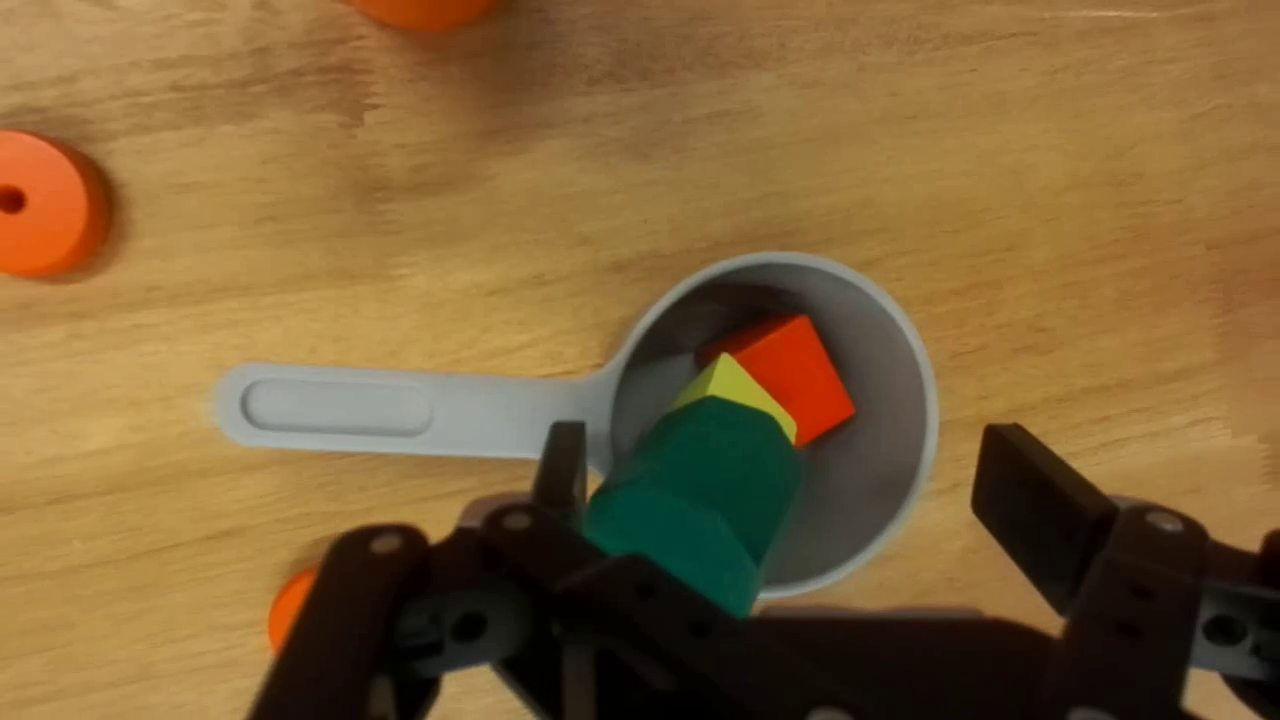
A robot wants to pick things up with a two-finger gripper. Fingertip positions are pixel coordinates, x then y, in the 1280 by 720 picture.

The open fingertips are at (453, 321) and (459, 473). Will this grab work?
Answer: Yes

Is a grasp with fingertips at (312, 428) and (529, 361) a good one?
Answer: No

